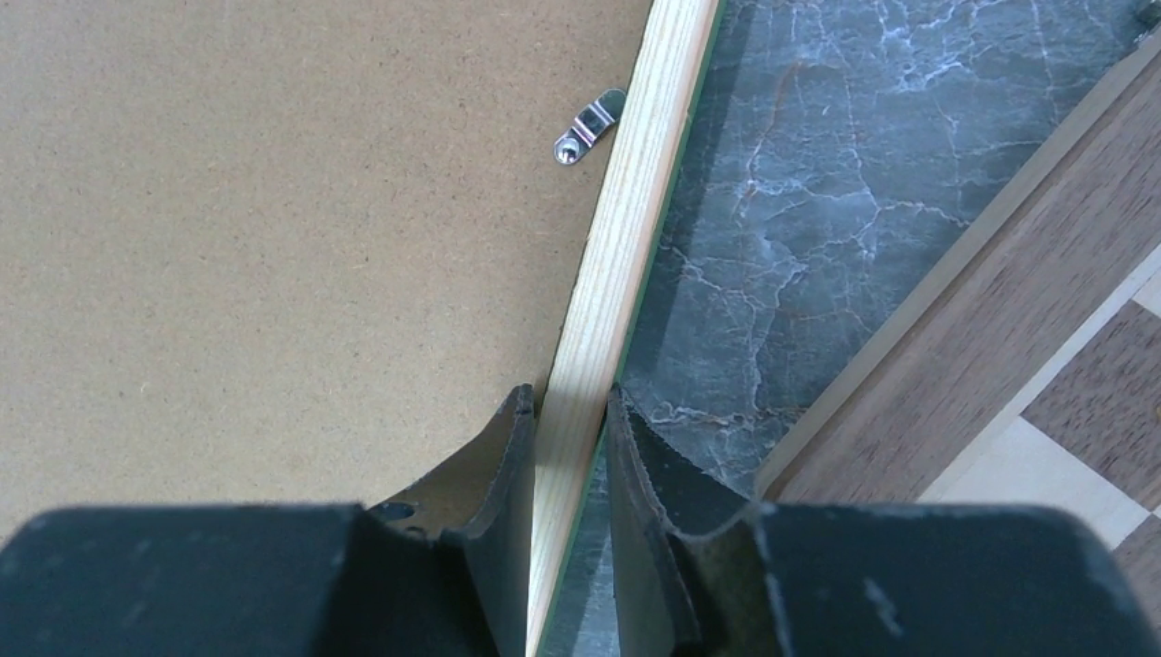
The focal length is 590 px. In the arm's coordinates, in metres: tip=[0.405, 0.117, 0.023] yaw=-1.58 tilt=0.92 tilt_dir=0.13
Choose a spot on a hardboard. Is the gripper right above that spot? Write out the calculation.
Hardboard: at (296, 215)
Where the gripper would land: (572, 398)
Offset right in the image ≈ -0.082 m
Offset up in the image ≈ 0.051 m
Image right, in the arm's axes = (cos(yaw), sin(yaw)) = (cos(-1.58), sin(-1.58)) = (-0.009, -1.000)
Image up, in the arm's axes = (-sin(yaw), cos(yaw)) = (1.000, -0.009)
Move = offset right × image right + offset up × image up = -0.082 × (-0.009, -1.000) + 0.051 × (1.000, -0.009) = (0.052, 0.082) m
Goal = tip + move = (0.405, 0.117) + (0.052, 0.082) = (0.457, 0.199) m
Length of the move = √(0.052² + 0.082²) = 0.097 m
Lined up (within 0.02 m)? 0.097 ≥ 0.02, so no
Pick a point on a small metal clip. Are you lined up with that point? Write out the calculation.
Small metal clip: at (598, 115)
Where the gripper would land: (572, 398)
Offset right in the image ≈ 0.007 m
Offset up in the image ≈ 0.072 m
Image right, in the arm's axes = (cos(yaw), sin(yaw)) = (cos(-1.58), sin(-1.58)) = (-0.009, -1.000)
Image up, in the arm's axes = (-sin(yaw), cos(yaw)) = (1.000, -0.009)
Move = offset right × image right + offset up × image up = 0.007 × (-0.009, -1.000) + 0.072 × (1.000, -0.009) = (0.072, -0.008) m
Goal = tip + move = (0.405, 0.117) + (0.072, -0.008) = (0.477, 0.109) m
Length of the move = √(0.072² + (-0.008)²) = 0.072 m
Lined up (within 0.02 m)? 0.072 ≥ 0.02, so no
